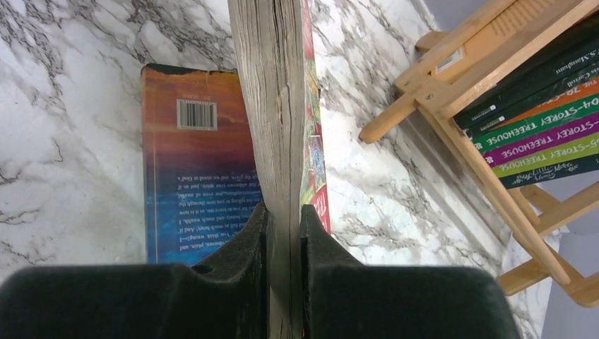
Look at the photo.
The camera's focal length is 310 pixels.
As for the spot at 14,109 and the spot at 434,162, the farther away is the spot at 434,162.
The distance of the spot at 532,32 from the spot at 208,169 is about 11.2 inches.
Comparing the spot at 436,95 and the spot at 102,226, the more distant object is the spot at 436,95.
The picture puts the spot at 561,75 at a depth of 9.8 inches.
Looking through the camera, the spot at 208,169 is about 9.4 inches away.
